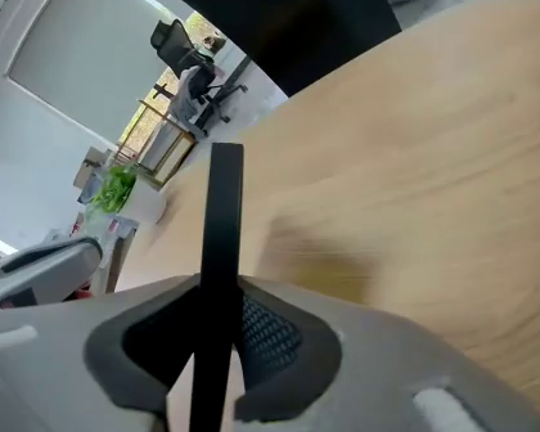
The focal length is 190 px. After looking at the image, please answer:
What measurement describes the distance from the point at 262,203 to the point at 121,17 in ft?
8.575

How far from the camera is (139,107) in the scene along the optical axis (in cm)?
164.6

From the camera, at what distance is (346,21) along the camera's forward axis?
30.9 cm

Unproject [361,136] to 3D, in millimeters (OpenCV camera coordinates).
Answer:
(90, -71, 174)

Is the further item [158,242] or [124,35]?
[124,35]

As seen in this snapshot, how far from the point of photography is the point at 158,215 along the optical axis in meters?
0.418

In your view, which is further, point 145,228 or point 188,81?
point 188,81

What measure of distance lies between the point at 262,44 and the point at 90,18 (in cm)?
243.6

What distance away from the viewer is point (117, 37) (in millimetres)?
1077

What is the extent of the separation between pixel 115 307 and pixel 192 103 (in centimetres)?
170.2

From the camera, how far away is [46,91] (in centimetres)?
91.8

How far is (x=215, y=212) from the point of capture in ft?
0.269

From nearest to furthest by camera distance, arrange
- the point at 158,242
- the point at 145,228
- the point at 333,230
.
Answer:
the point at 333,230, the point at 158,242, the point at 145,228

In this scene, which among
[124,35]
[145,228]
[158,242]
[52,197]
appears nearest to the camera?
[158,242]

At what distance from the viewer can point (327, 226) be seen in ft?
0.557

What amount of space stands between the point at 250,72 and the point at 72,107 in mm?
2098

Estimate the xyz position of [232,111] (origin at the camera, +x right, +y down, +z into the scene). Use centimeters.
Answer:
(-32.0, -97.0, 160.3)

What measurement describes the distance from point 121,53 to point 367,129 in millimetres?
2514

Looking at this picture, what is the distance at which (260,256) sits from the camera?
0.200 metres

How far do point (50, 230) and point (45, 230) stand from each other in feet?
0.303

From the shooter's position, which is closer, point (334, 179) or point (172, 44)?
point (334, 179)

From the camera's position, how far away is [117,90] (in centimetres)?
140.2

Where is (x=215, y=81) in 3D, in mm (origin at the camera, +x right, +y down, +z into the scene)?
(-559, -1522, 1803)
